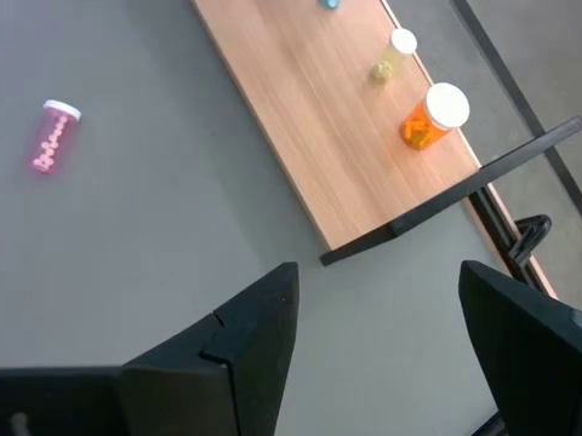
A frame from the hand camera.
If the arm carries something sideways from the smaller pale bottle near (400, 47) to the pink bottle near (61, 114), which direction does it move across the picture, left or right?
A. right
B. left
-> B. left
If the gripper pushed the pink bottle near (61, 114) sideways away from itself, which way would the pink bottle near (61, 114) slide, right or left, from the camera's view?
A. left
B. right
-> A. left
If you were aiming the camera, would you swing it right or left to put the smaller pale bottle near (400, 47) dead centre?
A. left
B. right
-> B. right
